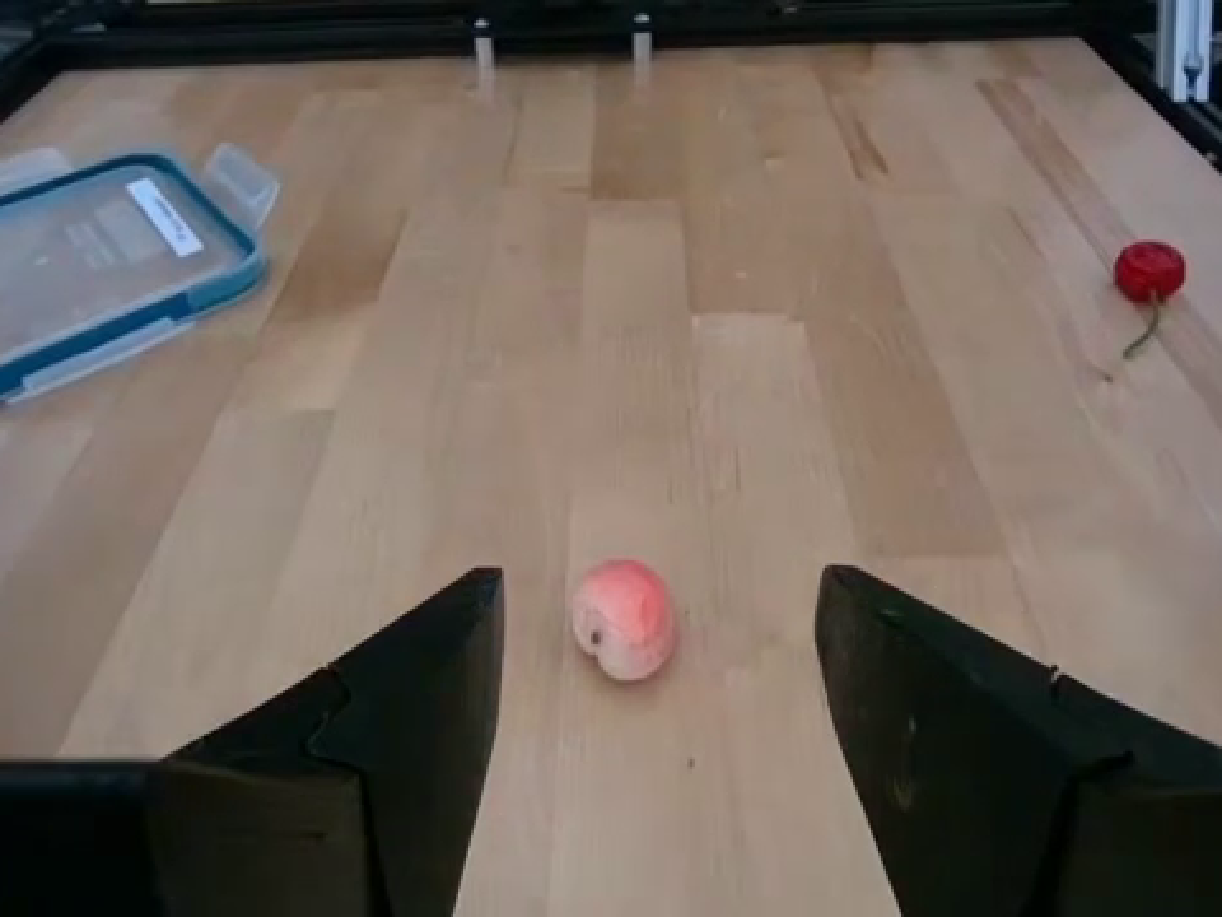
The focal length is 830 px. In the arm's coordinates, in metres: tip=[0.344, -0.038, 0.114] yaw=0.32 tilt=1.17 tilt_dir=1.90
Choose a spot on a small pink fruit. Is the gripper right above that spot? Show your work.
Small pink fruit: at (619, 599)
Where the gripper would land: below the image
Offset right in the image: about -0.005 m
Offset up in the image: about 0.073 m
Image right, in the arm's axes = (cos(yaw), sin(yaw)) = (cos(0.32), sin(0.32)) = (0.949, 0.315)
Image up, in the arm's axes = (-sin(yaw), cos(yaw)) = (-0.315, 0.949)
Move = offset right * image right + offset up * image up = -0.005 * (0.949, 0.315) + 0.073 * (-0.315, 0.949) = (-0.028, 0.068) m
Target = tip + move = (0.344, -0.038) + (-0.028, 0.068) = (0.316, 0.030) m
Length of the move = sqrt((-0.028)^2 + 0.068^2) = 0.074 m
Lined up (within 0.02 m)? 0.074 >= 0.02, so no
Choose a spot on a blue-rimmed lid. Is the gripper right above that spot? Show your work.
Blue-rimmed lid: at (3, 294)
Where the gripper would land: below the image
Offset right in the image: about -0.284 m
Offset up in the image: about 0.264 m
Image right, in the arm's axes = (cos(yaw), sin(yaw)) = (cos(0.32), sin(0.32)) = (0.949, 0.315)
Image up, in the arm's axes = (-sin(yaw), cos(yaw)) = (-0.315, 0.949)
Move = offset right * image right + offset up * image up = -0.284 * (0.949, 0.315) + 0.264 * (-0.315, 0.949) = (-0.353, 0.161) m
Target = tip + move = (0.344, -0.038) + (-0.353, 0.161) = (-0.009, 0.123) m
Length of the move = sqrt((-0.353)^2 + 0.161^2) = 0.388 m
Lined up (within 0.02 m)? 0.388 >= 0.02, so no
